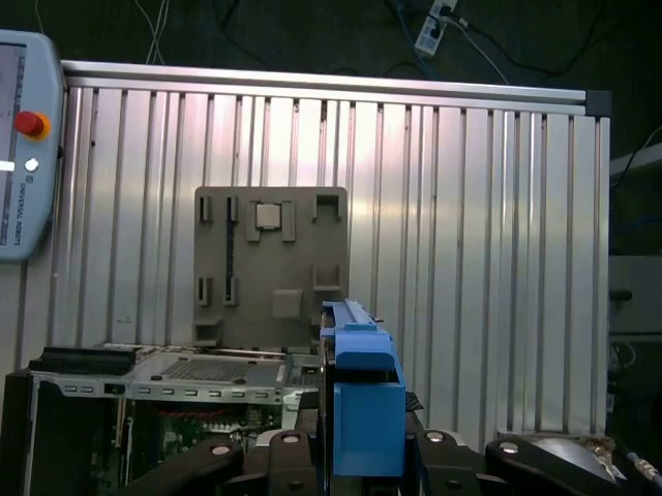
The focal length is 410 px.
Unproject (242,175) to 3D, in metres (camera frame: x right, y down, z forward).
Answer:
(-0.120, -0.108, 0.572)

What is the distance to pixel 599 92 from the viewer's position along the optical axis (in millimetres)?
593

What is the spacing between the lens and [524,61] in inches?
57.70

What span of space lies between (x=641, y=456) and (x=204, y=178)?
172.1cm

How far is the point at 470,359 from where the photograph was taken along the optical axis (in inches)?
22.49

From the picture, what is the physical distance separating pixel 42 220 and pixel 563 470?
0.61 metres

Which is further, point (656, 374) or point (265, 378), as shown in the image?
point (656, 374)

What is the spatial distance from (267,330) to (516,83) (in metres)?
1.38

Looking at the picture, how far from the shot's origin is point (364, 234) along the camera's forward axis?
1.884 feet

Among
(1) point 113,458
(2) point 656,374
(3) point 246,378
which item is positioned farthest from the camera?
(2) point 656,374

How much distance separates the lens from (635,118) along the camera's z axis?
58.07 inches

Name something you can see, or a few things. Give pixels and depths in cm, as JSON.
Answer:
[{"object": "disk", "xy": [362, 403], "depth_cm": 12.0}, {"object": "teach pendant", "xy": [21, 145], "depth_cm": 52.2}]

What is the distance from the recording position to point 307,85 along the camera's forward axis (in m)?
0.58

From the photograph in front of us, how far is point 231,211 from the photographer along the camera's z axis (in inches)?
21.17

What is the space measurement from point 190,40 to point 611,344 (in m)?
1.79

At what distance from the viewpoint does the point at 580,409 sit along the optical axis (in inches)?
22.63

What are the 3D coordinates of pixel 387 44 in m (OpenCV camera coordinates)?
(0.208, -0.736, 1.443)

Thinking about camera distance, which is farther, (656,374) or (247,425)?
(656,374)
